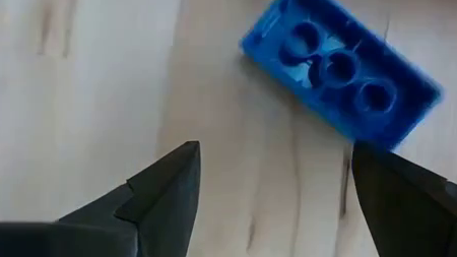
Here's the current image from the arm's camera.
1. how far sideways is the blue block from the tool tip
28 millimetres right to line up with the blue block.
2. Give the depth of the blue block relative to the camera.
About 116 millimetres from the camera.
